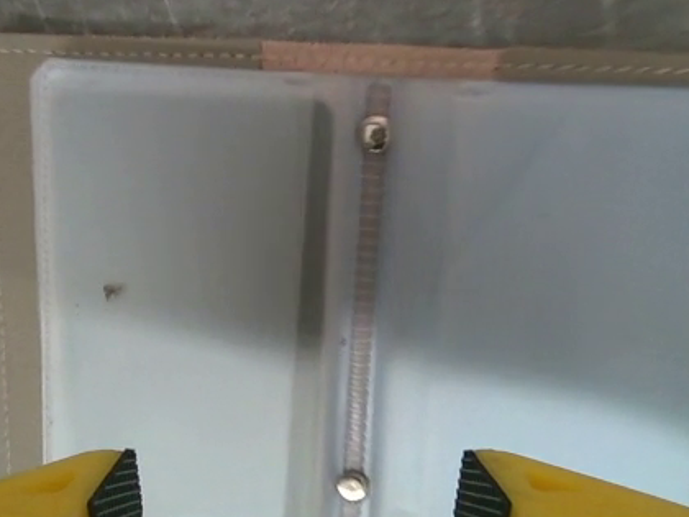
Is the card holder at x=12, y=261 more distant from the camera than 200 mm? no
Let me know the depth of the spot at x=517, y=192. Maybe 118 mm.
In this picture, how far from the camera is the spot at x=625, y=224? 116 mm.
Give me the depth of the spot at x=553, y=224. Close to 118 mm.
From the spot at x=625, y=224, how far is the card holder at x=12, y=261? Around 125 mm, point to point.
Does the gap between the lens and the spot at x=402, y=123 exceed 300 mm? no
